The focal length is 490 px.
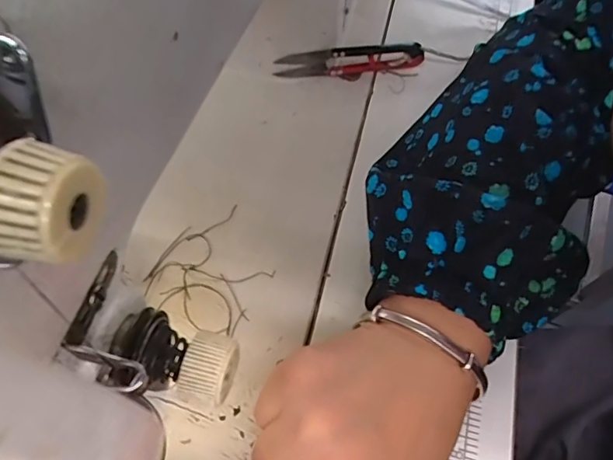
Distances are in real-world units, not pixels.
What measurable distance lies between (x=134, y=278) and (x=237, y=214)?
7.1cm

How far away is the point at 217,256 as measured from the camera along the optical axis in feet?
0.95

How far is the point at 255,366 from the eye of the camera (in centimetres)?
26.3

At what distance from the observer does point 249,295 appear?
28.0 cm

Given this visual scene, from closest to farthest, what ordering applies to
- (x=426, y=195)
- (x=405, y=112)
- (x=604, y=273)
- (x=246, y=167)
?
(x=426, y=195)
(x=246, y=167)
(x=405, y=112)
(x=604, y=273)

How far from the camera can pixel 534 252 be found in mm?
225

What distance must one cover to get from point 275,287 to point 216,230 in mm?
51

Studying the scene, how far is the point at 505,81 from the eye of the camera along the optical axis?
25.9 centimetres

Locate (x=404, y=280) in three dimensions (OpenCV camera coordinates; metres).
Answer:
(0.045, 0.023, 0.224)

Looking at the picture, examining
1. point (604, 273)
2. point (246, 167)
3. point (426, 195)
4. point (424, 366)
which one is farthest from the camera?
point (604, 273)

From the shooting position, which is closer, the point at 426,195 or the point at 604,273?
the point at 426,195

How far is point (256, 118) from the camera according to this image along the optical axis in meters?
0.34

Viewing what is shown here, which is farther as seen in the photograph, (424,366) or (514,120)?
(514,120)

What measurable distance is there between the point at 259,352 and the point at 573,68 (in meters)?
0.23

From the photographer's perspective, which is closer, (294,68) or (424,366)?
(424,366)

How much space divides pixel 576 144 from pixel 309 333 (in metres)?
0.17

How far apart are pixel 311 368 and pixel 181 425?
0.318 feet

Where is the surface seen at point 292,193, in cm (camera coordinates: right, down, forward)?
(-0.9, -2.3, 31.5)

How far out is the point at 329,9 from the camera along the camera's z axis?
31.5 cm

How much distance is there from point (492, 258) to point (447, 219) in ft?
0.09

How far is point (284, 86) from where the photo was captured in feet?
1.14

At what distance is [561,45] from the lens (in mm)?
266

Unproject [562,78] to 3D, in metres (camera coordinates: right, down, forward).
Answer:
(0.135, -0.080, 0.259)
